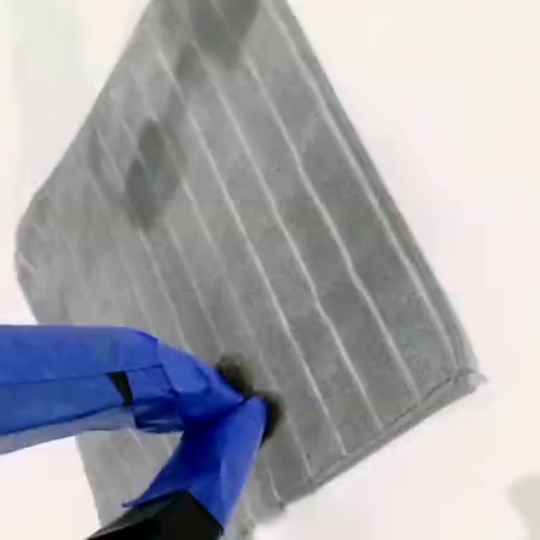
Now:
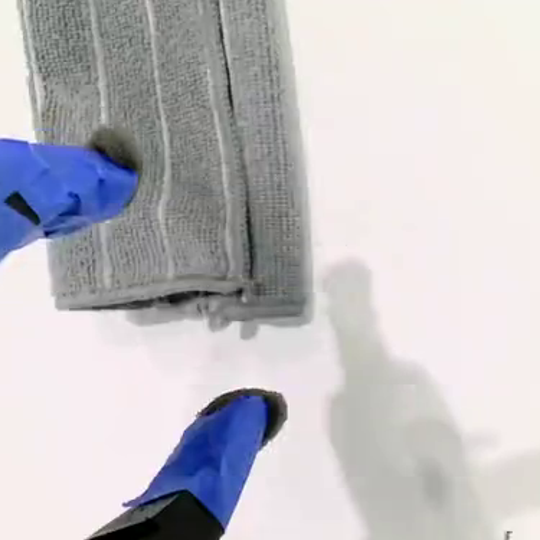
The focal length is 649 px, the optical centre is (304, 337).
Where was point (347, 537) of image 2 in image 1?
out of view
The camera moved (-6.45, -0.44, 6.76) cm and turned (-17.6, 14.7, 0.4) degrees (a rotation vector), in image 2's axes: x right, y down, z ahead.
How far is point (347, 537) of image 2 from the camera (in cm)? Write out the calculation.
In image 1: out of view, so can't triangulate
Estimated depth ~ 20.4 cm
